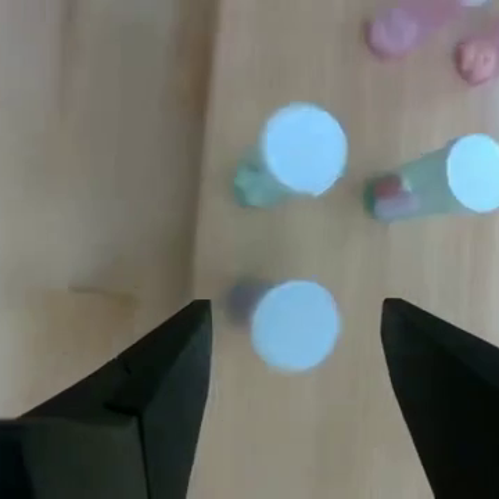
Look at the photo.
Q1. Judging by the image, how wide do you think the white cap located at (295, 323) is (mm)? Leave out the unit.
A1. 27

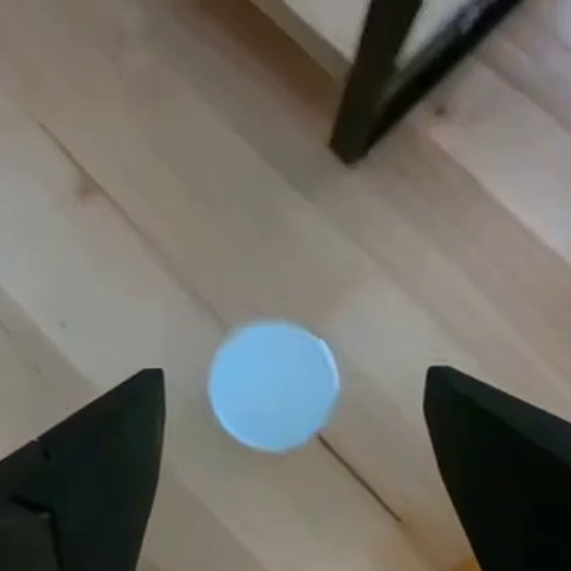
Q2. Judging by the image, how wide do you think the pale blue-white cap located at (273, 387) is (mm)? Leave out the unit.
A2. 27

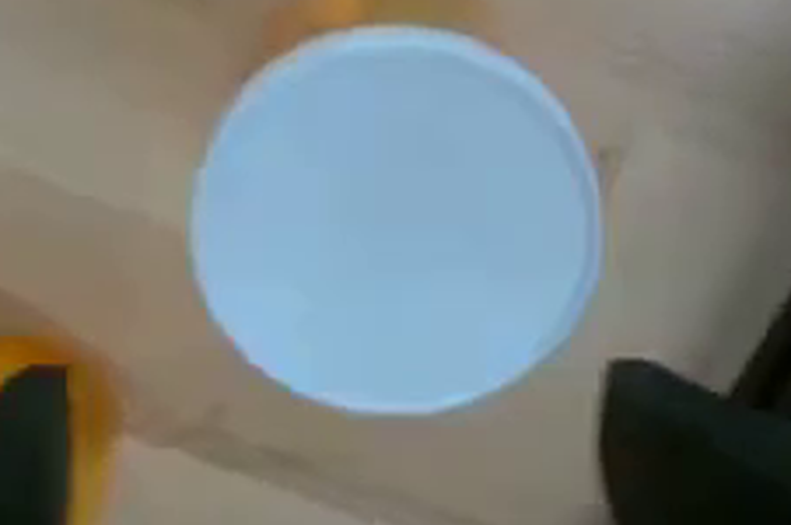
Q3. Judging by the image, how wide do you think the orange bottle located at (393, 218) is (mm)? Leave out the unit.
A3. 45

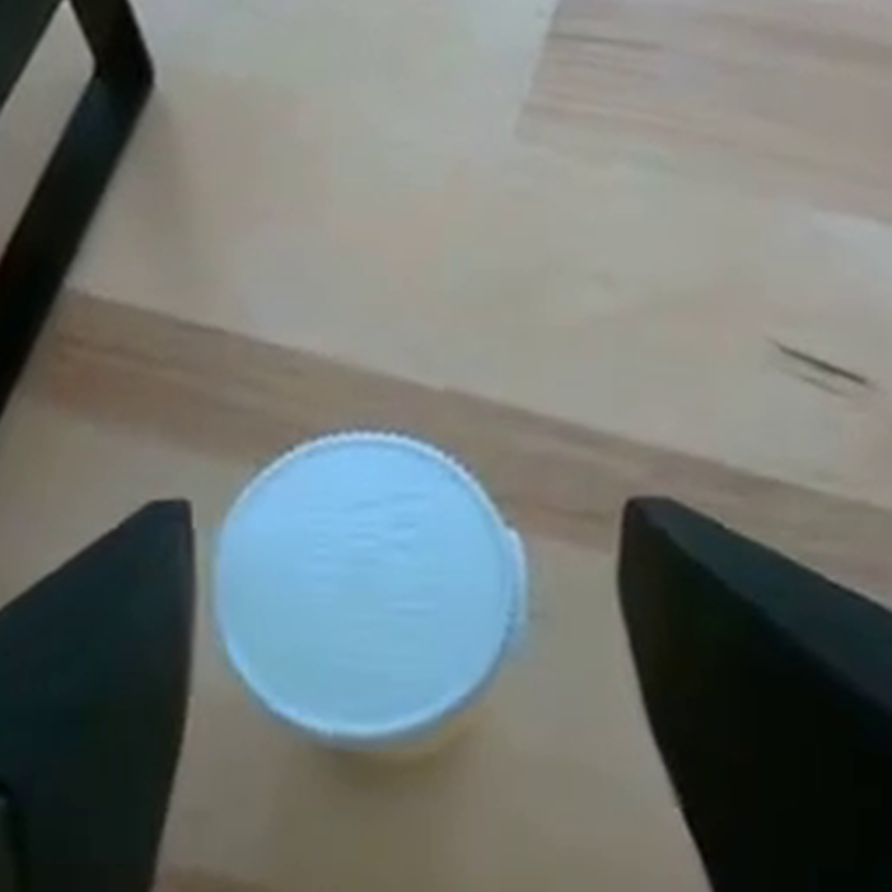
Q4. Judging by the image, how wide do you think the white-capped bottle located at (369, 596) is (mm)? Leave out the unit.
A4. 27

